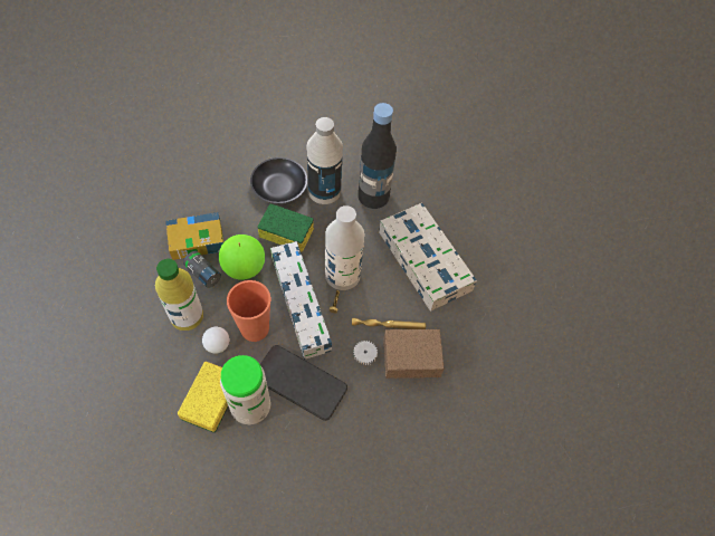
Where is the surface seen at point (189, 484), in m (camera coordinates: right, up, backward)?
(-0.248, -0.319, -0.978)

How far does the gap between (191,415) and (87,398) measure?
17.6 cm

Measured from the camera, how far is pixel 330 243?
3.408ft

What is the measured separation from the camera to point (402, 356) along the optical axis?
1.052 m

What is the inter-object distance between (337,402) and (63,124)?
78.2cm

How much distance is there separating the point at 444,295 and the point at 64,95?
0.867m

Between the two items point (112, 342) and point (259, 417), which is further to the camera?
point (112, 342)

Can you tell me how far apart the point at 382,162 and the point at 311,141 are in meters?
0.127

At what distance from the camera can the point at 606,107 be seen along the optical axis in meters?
1.392

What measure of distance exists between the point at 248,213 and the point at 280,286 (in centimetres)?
16.6

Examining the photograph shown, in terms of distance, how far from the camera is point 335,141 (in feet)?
3.667

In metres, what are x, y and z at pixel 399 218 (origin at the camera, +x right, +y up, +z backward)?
(0.075, 0.089, -1.181)

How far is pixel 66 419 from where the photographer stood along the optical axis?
3.337 feet

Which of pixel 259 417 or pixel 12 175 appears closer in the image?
pixel 259 417

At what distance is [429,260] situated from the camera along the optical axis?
114.1cm

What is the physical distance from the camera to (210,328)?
1062mm

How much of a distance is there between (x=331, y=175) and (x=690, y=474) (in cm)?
75.1

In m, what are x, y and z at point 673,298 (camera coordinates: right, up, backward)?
(0.558, -0.054, -1.172)

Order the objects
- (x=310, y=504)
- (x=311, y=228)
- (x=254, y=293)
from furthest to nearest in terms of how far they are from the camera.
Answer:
(x=311, y=228)
(x=254, y=293)
(x=310, y=504)

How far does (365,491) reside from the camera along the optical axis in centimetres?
98.5

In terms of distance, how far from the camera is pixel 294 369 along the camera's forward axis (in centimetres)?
106.6

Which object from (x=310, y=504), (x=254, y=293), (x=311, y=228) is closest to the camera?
(x=310, y=504)
